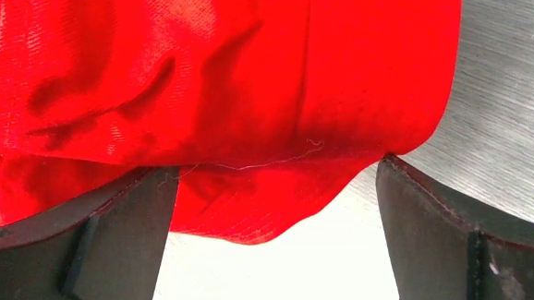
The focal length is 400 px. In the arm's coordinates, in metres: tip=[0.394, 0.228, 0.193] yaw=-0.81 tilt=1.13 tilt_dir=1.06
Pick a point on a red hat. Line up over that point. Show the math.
Red hat: pixel (207, 30)
Going straight down, the gripper lands at: (274, 162)
Gap right in the image ≈ 0.011 m (as if seen from straight overhead; perspective puts the point's pixel left of the landing spot)
Gap up in the image ≈ 0.033 m
Image right, in the arm's axes = (cos(yaw), sin(yaw)) = (cos(-0.81), sin(-0.81)) = (0.689, -0.724)
Image up, in the arm's axes = (-sin(yaw), cos(yaw)) = (0.724, 0.689)
Move = gap right · image right + gap up · image up = 0.011 · (0.689, -0.724) + 0.033 · (0.724, 0.689) = (0.031, 0.015) m
Target = tip + move = (0.394, 0.228) + (0.031, 0.015) = (0.425, 0.243) m
Length of the move = √(0.031² + 0.015²) = 0.034 m
Lined up already (within 0.02 m)? 0.034 ≥ 0.02, so no
